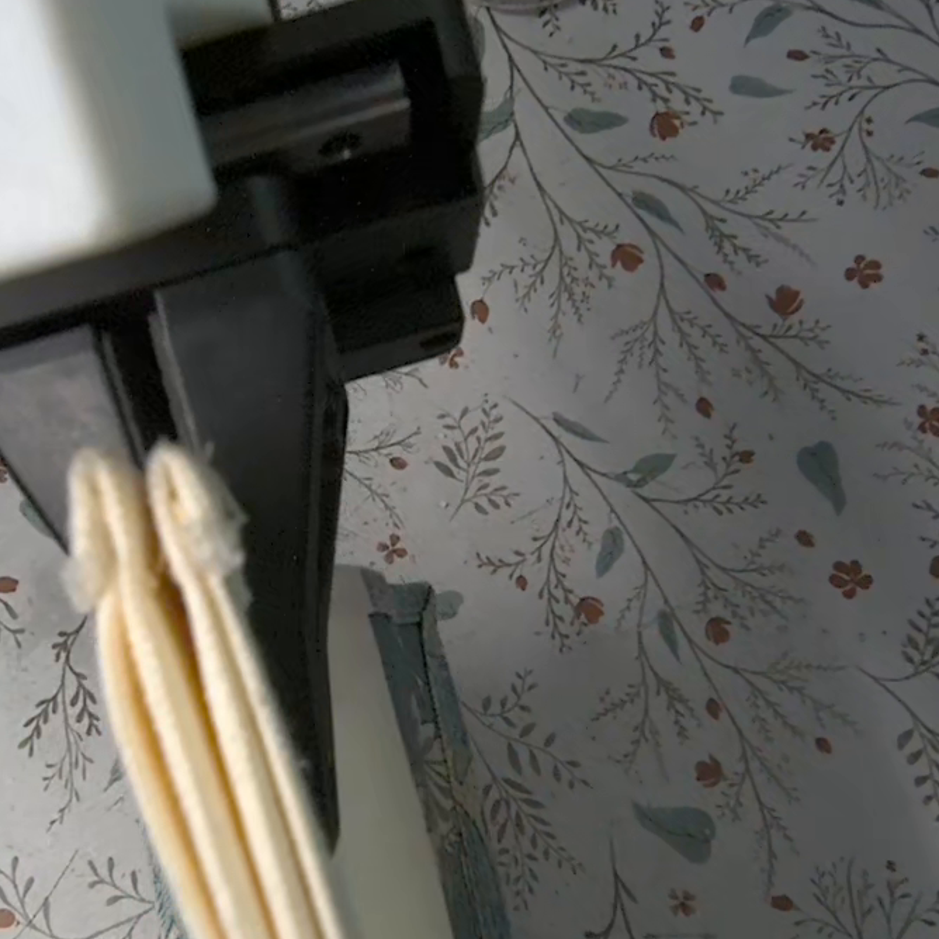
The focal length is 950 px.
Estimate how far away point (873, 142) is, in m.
0.455
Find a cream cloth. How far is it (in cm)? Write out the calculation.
Location: (155, 540)
Edges: (164, 871), (320, 829)
Size in the image = sqrt((320 - 164)^2 + (871 - 829)^2) = 162 px
True size: about 1.4 cm
Depth = focal length * true size / size in the image = 950 * 1.4 / 162 = 8.2 cm
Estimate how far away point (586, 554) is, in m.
0.408
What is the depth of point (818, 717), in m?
0.384
